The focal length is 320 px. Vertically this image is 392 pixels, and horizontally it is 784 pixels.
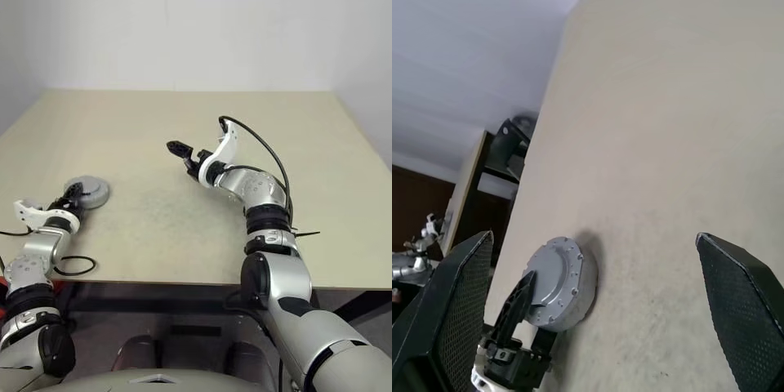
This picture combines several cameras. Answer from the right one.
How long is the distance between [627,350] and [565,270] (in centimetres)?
9.5

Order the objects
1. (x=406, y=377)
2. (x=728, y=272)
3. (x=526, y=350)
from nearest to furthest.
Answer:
(x=406, y=377)
(x=728, y=272)
(x=526, y=350)

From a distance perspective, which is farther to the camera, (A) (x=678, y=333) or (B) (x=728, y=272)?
(A) (x=678, y=333)

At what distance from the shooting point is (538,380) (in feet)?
0.992

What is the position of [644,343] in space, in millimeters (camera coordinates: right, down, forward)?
(42, 110, 241)

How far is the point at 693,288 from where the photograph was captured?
22.0cm

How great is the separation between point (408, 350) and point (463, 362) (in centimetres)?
1.8

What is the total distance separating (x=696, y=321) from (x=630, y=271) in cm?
7.9

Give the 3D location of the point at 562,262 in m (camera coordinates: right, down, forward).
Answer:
(-0.025, 0.066, 0.322)

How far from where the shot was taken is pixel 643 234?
27.9 cm

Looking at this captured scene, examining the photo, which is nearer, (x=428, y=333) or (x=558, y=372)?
(x=428, y=333)

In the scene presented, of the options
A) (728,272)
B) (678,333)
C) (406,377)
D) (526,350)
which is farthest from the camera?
(526,350)

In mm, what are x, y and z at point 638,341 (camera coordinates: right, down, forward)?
(39, 111, 248)

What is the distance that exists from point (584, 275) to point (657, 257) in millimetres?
81

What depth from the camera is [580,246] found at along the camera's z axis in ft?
1.091

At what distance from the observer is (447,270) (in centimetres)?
7.6

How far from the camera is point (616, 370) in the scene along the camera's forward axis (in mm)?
256

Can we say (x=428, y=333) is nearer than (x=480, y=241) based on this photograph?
Yes

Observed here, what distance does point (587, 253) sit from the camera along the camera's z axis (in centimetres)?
32.8

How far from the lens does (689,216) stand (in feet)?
0.797

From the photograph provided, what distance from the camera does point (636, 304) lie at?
26.1 cm

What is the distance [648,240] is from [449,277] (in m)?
0.215

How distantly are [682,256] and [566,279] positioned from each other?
4.83 inches
